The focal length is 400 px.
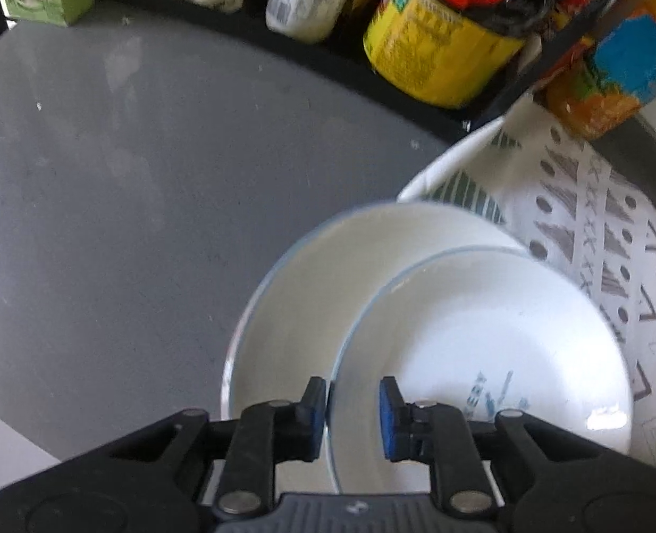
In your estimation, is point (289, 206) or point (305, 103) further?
point (305, 103)

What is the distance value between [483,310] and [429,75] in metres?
0.155

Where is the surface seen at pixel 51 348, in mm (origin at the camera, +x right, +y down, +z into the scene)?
(-149, 41, 170)

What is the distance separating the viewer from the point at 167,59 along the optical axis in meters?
0.242

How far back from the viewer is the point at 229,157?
0.231m

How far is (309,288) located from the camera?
17.4 cm

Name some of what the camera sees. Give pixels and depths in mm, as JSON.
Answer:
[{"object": "orange juice bottle", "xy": [653, 60], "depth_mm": 220}, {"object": "plain plate", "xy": [302, 299], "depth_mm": 173}, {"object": "grey counter", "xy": [95, 203], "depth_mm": 200}, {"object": "printed plate", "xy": [494, 331], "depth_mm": 191}]

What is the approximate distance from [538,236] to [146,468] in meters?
0.296

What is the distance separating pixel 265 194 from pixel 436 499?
0.198 m

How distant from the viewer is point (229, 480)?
64 millimetres

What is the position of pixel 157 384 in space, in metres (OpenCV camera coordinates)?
(-0.088, 0.058, 0.182)

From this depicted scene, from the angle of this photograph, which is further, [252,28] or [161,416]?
[252,28]

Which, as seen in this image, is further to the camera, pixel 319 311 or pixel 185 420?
pixel 319 311

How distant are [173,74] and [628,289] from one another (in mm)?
425

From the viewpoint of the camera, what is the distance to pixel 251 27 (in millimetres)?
250

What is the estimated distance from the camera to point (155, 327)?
19.1 centimetres

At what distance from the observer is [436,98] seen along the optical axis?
250 millimetres

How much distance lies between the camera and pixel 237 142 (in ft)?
0.773
